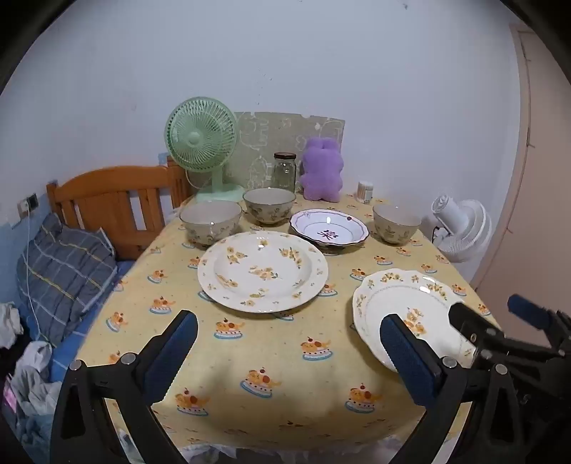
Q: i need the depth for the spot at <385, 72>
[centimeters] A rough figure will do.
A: 54
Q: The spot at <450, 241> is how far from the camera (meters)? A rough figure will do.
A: 0.70
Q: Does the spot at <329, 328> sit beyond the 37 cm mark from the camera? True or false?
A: False
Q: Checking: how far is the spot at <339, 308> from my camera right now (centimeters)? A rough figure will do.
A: 31
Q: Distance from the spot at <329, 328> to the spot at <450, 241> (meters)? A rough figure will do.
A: 0.74
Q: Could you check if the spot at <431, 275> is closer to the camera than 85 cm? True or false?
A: True
